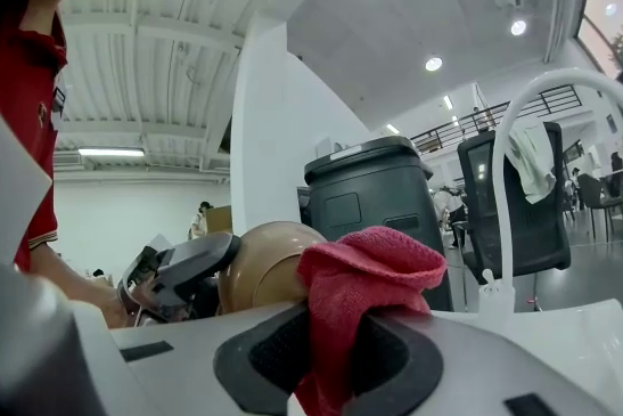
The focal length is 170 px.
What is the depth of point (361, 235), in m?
0.095
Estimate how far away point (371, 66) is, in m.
3.501
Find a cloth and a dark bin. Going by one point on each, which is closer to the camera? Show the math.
Cloth: pixel (358, 279), depth: about 8.5 cm
Dark bin: pixel (375, 189), depth: about 65.2 cm
Comparison: 8.5 < 65.2
Closer to the camera: cloth
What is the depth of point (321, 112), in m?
2.381
